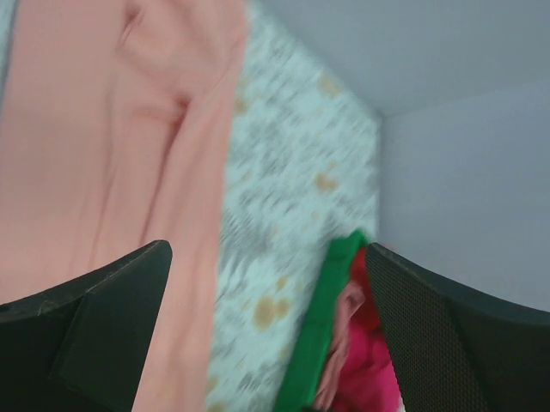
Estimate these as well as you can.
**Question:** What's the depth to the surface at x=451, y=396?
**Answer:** 79 mm.

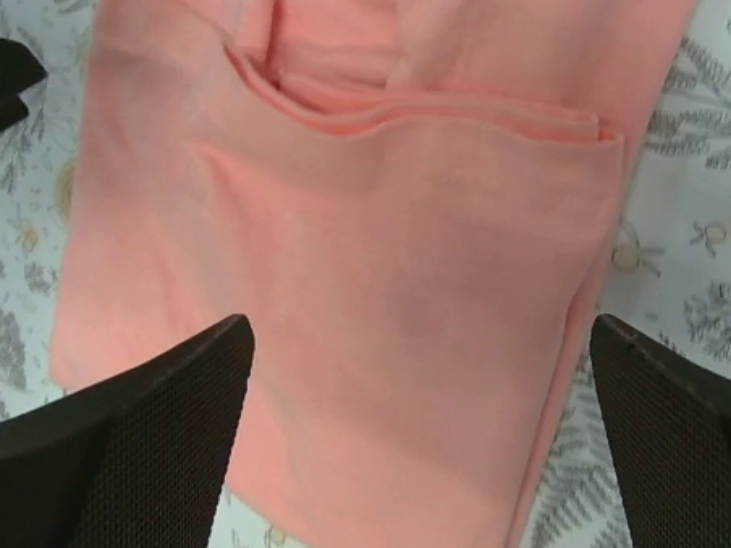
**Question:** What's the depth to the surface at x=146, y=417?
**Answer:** 98 mm.

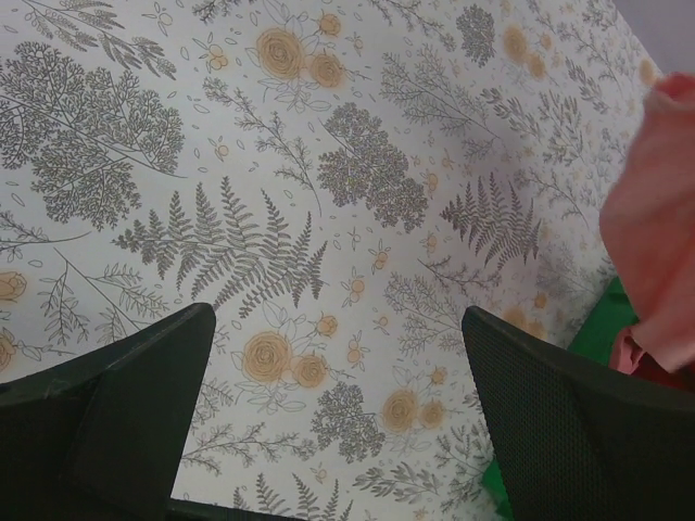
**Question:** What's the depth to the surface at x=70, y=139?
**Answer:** 263 mm.

